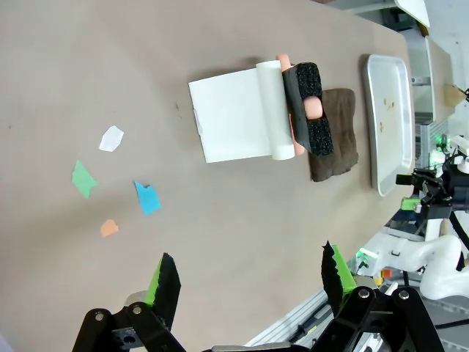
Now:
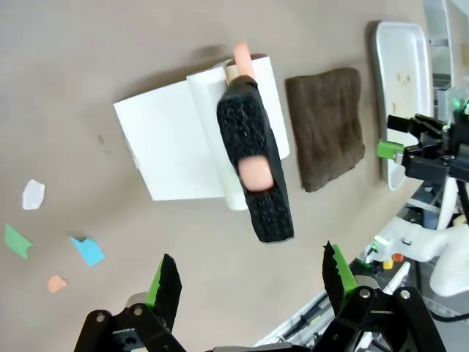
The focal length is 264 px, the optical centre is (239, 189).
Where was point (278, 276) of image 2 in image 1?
[290, 258]
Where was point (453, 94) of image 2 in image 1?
[435, 129]
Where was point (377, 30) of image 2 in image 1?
[368, 60]
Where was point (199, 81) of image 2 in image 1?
[265, 67]
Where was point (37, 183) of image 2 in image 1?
[118, 130]
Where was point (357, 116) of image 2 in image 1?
[353, 128]
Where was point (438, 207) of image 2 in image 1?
[422, 237]
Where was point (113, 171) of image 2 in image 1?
[180, 133]
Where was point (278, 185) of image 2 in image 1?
[325, 117]
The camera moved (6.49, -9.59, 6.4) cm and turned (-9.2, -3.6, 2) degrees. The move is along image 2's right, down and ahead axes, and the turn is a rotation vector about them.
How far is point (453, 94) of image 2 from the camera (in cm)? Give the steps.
Match in image 1: (435, 129)
Lens distortion: too large to triangulate
Depth by eye ≈ 149.6 cm
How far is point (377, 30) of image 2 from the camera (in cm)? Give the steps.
Match in image 1: (368, 60)
Lens distortion: too large to triangulate
Depth by eye ≈ 37.1 cm
